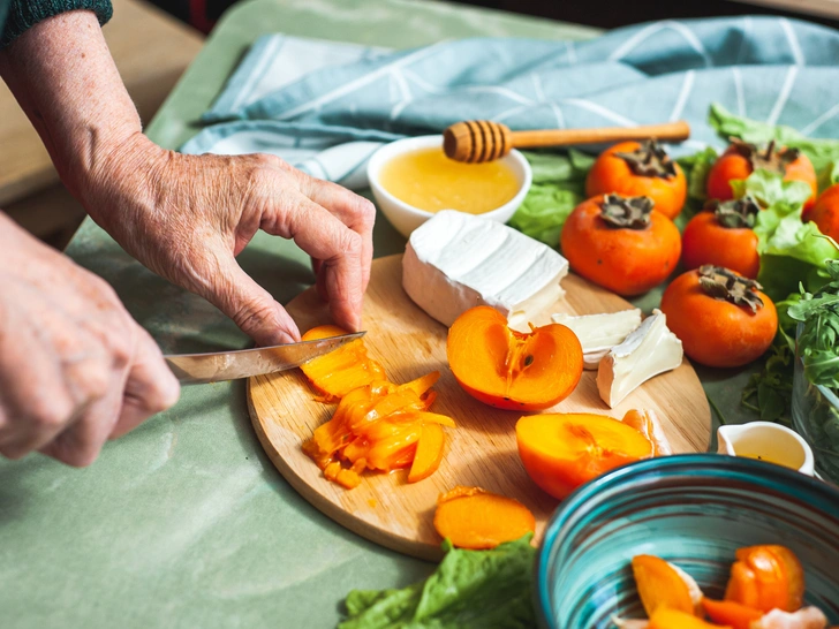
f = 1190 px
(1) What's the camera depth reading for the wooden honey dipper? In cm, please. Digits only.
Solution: 75.4
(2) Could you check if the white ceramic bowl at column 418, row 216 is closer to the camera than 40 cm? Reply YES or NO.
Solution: NO.
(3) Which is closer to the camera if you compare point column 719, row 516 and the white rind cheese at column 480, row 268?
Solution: point column 719, row 516
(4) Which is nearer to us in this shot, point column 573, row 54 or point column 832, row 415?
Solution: point column 832, row 415
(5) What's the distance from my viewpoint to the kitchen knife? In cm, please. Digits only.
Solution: 60.2
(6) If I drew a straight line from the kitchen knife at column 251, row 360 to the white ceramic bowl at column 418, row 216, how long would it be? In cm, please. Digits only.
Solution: 16.3
